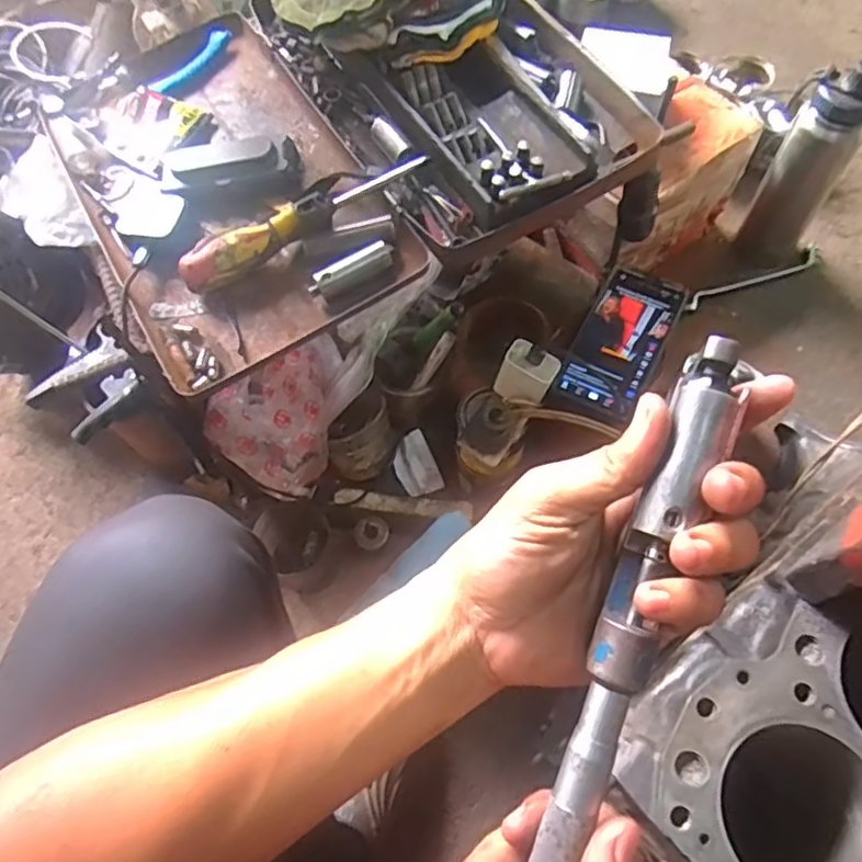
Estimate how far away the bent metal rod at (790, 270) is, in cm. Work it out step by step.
Opposite edges: (684, 307), (818, 254)
Actual size: about 19.6 cm
Apparent size = sqrt((818 - 684)^2 + (307 - 254)^2) = 144 px
Focal length: about 660 px
Depth = focal length * actual size / apparent size = 660 * 19.6 / 144 = 89.8 cm
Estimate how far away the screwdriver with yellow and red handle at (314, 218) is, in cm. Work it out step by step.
Opposite edges: (183, 280), (423, 154)
Actual size: about 20.2 cm
Apparent size = sqrt((423 - 183)^2 + (280 - 154)^2) = 271 px
Depth = focal length * actual size / apparent size = 660 * 20.2 / 271 = 49.2 cm
